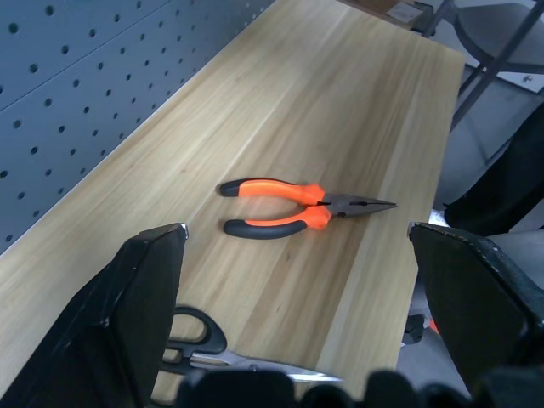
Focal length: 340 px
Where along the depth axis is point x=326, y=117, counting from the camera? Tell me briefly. Relative to the camera, point x=326, y=117 sits at a depth of 373 millimetres.
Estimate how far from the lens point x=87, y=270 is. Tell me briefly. Point x=87, y=270 appears at a camera distance of 240 millimetres.
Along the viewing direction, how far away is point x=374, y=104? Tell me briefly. From the viewpoint of this photo, point x=374, y=104 is 401 millimetres away.
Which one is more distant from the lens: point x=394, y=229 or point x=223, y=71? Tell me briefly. Of point x=394, y=229 and point x=223, y=71, the more remote from the camera is point x=223, y=71.
